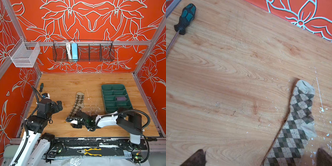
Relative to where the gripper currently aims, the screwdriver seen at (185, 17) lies 21.4 centimeters left and 12.1 centimeters up.
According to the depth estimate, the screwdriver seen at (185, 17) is 33.0 centimeters from the camera.
